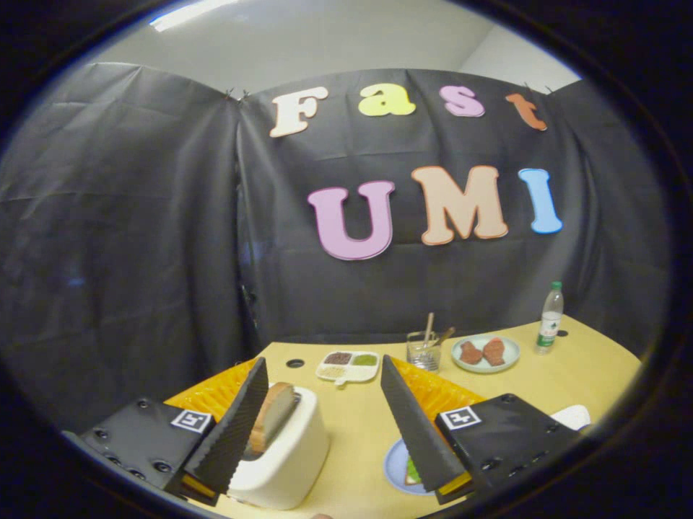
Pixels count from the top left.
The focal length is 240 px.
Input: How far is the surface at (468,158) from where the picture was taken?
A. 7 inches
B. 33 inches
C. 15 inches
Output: B
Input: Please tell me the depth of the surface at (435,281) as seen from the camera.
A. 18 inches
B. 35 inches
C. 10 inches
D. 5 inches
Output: B
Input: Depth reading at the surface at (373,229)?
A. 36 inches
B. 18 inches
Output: A
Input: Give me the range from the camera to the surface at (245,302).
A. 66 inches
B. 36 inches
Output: B
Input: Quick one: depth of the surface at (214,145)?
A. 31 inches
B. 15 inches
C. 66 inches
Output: A
